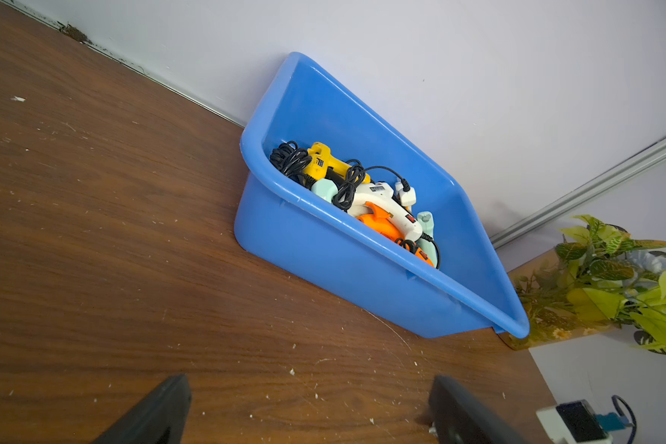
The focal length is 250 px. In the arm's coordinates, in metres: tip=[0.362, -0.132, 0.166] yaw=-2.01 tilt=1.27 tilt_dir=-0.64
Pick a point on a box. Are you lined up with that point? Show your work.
Box: pixel (333, 266)
Spot straight below the gripper: (195, 432)
Error right in the image ≈ 0.092 m
Error up in the image ≈ 0.137 m
Image right, in the arm's axes = (cos(yaw), sin(yaw)) = (cos(-2.01), sin(-2.01)) = (-0.425, -0.905)
Image up, in the arm's axes = (-sin(yaw), cos(yaw)) = (0.905, -0.425)
Move = error right * image right + error up * image up = 0.092 * (-0.425, -0.905) + 0.137 * (0.905, -0.425) = (0.085, -0.141) m
Goal = tip + move = (0.362, -0.132) + (0.085, -0.141) = (0.447, -0.273) m
Distance to move = sqrt(0.085^2 + (-0.141)^2) = 0.165 m
Lined up (within 0.02 m)? 0.165 >= 0.02, so no
